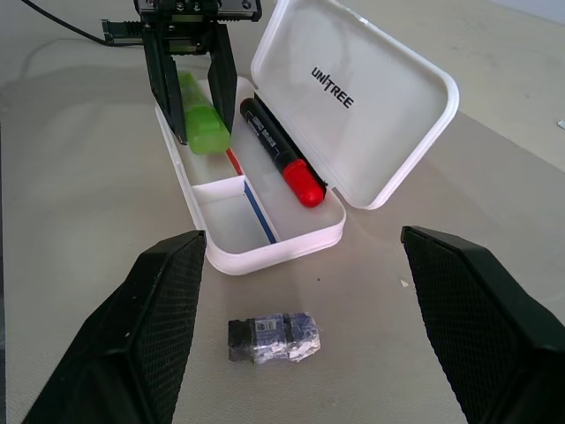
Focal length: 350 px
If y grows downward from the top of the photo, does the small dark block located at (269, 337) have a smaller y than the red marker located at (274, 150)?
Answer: No.
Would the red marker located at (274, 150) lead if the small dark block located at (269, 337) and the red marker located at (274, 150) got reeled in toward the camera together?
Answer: No.
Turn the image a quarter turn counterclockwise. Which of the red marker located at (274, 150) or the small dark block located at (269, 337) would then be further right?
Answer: The small dark block.
